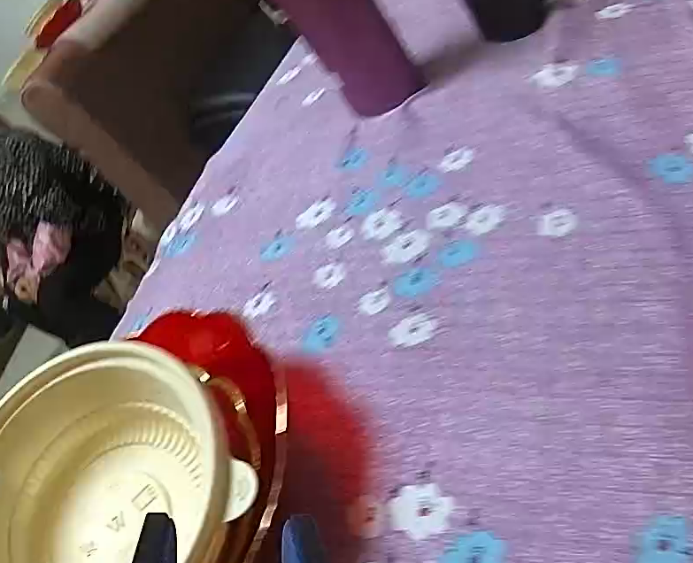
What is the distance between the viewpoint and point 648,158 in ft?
0.779

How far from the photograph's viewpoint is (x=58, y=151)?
1.495 metres

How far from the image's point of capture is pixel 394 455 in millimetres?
217

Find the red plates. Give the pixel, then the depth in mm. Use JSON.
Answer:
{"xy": [233, 386], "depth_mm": 227}

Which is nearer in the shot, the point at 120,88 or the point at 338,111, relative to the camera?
the point at 338,111

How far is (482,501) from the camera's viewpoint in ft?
0.607

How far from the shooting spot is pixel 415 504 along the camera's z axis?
19.7cm

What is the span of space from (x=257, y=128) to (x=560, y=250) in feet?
1.034

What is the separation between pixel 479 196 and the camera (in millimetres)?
285

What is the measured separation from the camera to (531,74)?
1.055 feet

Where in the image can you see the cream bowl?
[91,484]

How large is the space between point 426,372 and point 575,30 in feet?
0.879

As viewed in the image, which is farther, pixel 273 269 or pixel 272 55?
pixel 272 55

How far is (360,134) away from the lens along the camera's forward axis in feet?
1.252

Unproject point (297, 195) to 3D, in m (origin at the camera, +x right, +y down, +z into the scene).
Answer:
(-0.032, -0.060, 0.378)

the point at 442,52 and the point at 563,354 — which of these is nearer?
the point at 563,354

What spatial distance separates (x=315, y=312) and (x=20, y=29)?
9.218 feet

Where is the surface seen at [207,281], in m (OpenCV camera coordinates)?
(-0.095, -0.001, 0.365)

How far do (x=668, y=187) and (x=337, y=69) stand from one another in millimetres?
233
